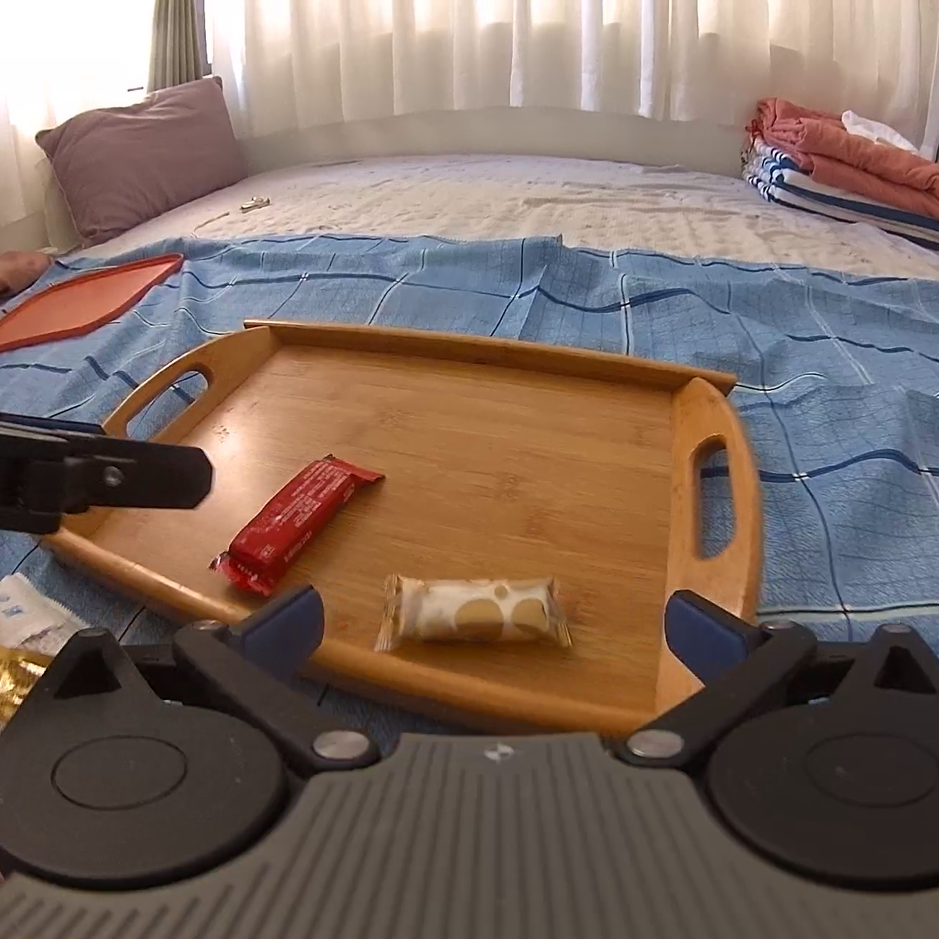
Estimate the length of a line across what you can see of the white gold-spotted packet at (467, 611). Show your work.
Real span ≈ 7.0 cm
Opposite edges: (383, 614), (562, 609)
Span in the image = √((562 - 383)² + (614 - 609)²) = 179 px
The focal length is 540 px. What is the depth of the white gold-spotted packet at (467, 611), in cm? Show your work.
Depth = focal length × real span / span in the image = 540 × 7.0 / 179 = 21.1 cm
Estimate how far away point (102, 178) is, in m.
0.949
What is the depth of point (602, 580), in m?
0.228
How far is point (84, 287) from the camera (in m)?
0.648
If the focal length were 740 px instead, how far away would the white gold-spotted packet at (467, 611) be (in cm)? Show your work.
Depth = focal length × real span / span in the image = 740 × 7.0 / 179 = 28.9 cm
